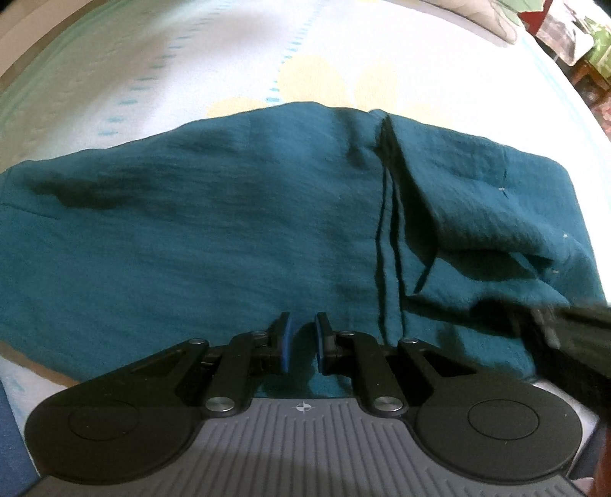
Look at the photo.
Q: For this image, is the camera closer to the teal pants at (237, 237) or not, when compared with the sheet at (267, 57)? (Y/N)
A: Y
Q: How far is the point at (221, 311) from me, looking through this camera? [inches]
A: 6 in
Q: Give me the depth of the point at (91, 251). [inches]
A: 6 in
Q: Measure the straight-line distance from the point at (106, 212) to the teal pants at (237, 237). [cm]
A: 10 cm
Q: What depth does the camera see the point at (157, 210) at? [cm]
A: 16 cm
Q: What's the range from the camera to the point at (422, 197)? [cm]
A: 16 cm
